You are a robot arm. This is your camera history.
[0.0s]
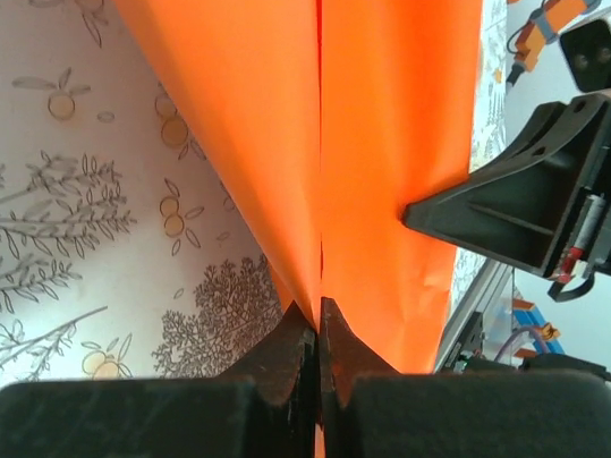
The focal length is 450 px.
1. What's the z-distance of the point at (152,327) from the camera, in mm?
176 mm
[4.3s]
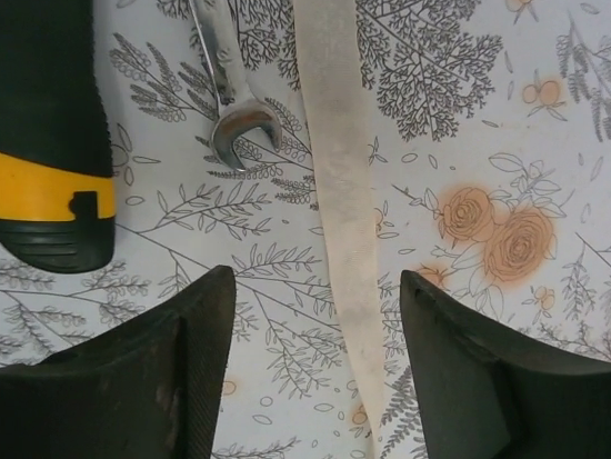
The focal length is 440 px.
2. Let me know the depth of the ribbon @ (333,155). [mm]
179 mm
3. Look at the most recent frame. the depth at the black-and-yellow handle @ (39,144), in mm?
133 mm
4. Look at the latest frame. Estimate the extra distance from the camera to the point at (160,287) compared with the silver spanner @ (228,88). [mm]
24 mm
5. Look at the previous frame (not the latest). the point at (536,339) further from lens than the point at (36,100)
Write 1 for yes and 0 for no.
1
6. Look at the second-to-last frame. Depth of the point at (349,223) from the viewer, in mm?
223 mm
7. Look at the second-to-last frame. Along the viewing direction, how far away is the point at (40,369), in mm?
142 mm
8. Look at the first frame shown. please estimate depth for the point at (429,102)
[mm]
233 mm
